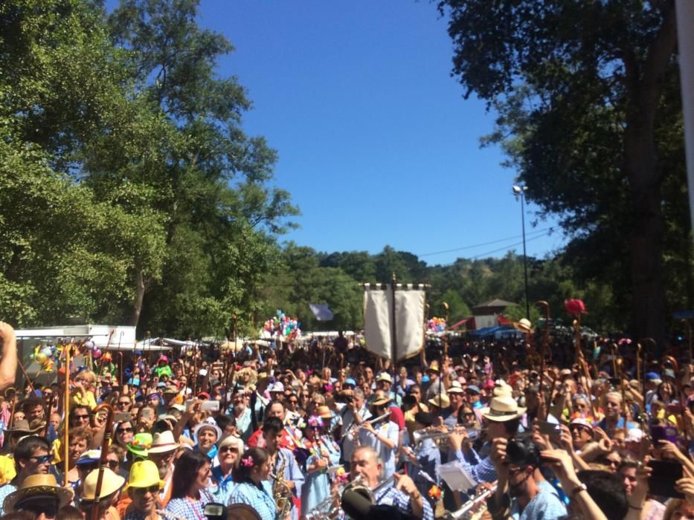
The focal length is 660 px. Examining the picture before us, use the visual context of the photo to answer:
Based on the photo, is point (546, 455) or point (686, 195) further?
point (686, 195)

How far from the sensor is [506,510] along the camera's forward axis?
3730 millimetres

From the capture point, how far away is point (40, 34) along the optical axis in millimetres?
18328

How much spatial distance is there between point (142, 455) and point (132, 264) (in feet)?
62.5

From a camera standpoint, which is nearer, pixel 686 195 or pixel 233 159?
pixel 686 195

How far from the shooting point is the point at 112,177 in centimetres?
2403

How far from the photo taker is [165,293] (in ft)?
100

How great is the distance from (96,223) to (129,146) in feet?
14.5

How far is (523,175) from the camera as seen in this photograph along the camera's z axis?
26.2 m

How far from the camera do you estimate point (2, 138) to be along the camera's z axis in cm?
1639

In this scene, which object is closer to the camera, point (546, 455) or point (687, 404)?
point (546, 455)

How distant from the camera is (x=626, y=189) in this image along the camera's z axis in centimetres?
2452

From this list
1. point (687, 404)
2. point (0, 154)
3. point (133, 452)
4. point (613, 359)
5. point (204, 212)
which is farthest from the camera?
point (204, 212)

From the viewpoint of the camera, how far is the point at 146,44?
1136 inches

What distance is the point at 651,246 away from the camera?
76.4 feet

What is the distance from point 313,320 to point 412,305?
7125cm

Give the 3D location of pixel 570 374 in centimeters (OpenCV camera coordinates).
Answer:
(351, 180, 1042)

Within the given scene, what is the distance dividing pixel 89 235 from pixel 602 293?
104ft

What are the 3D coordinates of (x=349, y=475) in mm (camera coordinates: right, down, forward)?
(20, 1486, 4566)

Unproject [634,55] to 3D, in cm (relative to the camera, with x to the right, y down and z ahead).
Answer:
(1008, -719, 2331)

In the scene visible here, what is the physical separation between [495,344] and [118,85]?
1681 centimetres

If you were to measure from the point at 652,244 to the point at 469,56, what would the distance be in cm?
932

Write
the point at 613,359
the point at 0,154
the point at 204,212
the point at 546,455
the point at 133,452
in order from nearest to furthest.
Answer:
the point at 546,455 < the point at 133,452 < the point at 613,359 < the point at 0,154 < the point at 204,212
